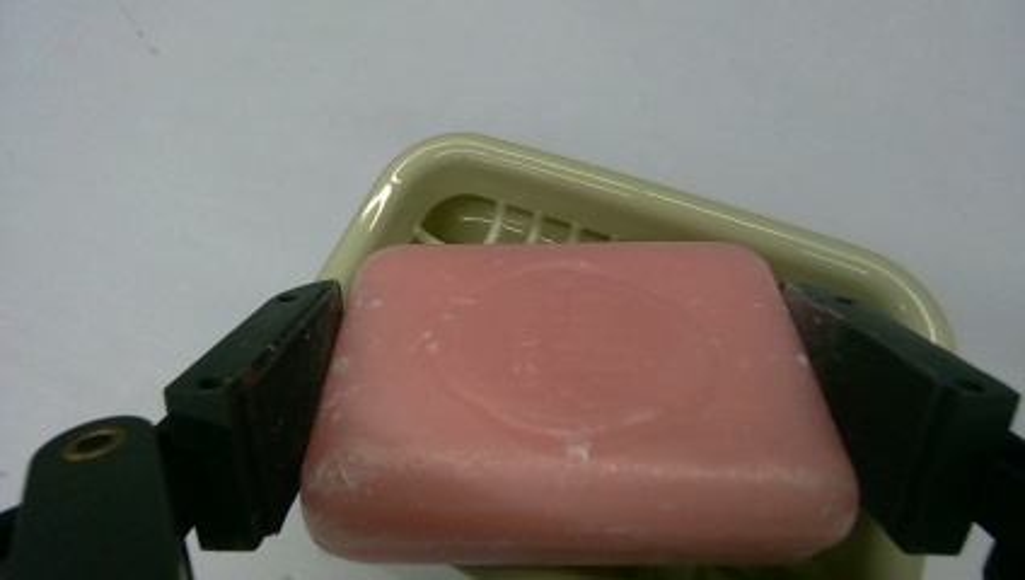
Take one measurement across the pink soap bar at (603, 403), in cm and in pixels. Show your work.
Physical size ~ 6.8 cm
Opposite edges: (323, 407), (824, 400)
Apparent size = sqrt((824 - 323)**2 + (407 - 400)**2) = 501 px
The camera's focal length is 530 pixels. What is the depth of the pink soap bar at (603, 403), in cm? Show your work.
Distance = focal length * physical size / apparent size = 530 * 6.8 / 501 = 7.2 cm
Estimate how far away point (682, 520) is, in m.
0.063
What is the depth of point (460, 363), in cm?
7.4
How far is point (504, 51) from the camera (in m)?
0.178
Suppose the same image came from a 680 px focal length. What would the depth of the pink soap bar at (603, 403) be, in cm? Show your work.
Distance = focal length * physical size / apparent size = 680 * 6.8 / 501 = 9.2 cm
